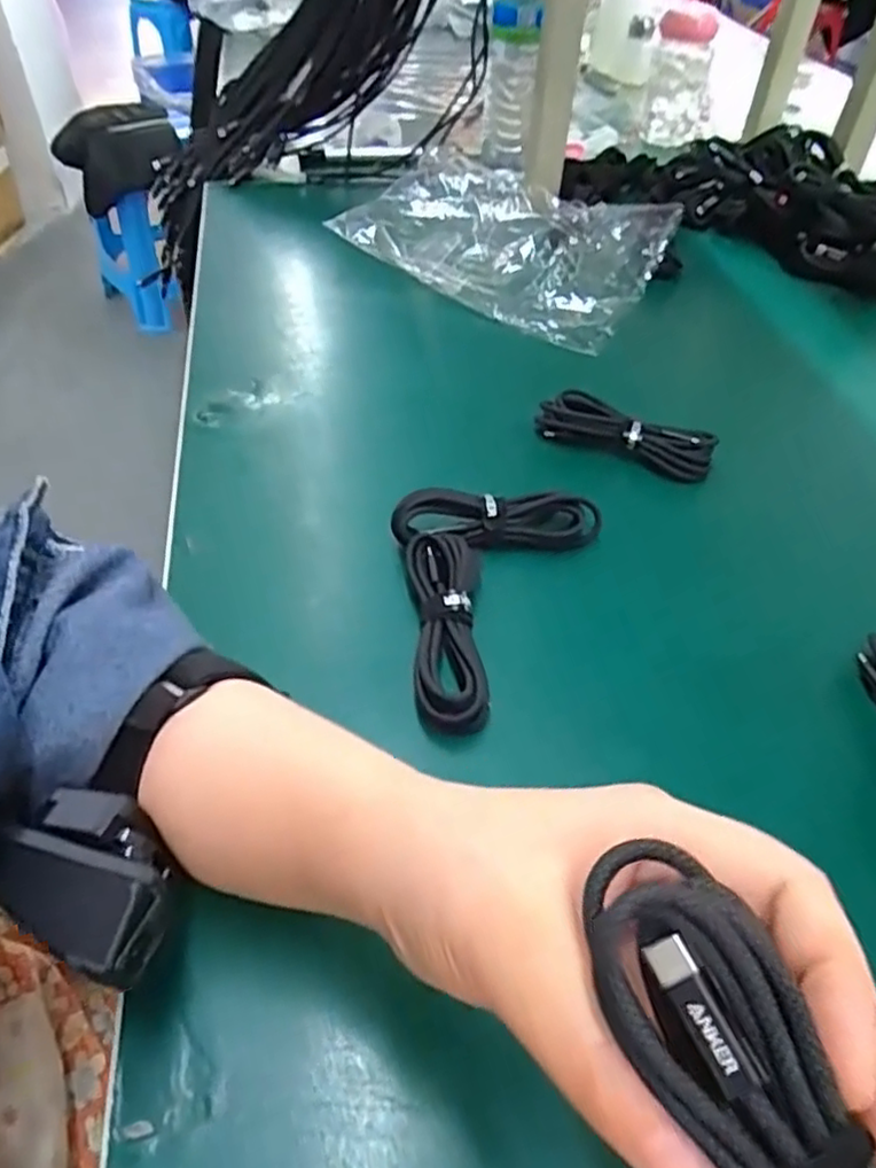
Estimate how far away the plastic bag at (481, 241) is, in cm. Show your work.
Endpoints: (327, 220), (642, 295)
Real size ≈ 28.8 cm
Apparent size = √((642 − 327)² + (295 − 220)²) = 324 px
Focal length ≈ 720 px
Depth = focal length × real size ÷ apparent size = 720 × 28.8 ÷ 324 = 64.0 cm
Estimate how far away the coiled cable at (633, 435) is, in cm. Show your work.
Endpoints: (539, 408), (711, 464)
Real size ≈ 11.9 cm
Apparent size = √((711 − 539)² + (464 − 408)²) = 181 px
Depth = focal length × real size ÷ apparent size = 720 × 11.9 ÷ 181 = 47.3 cm
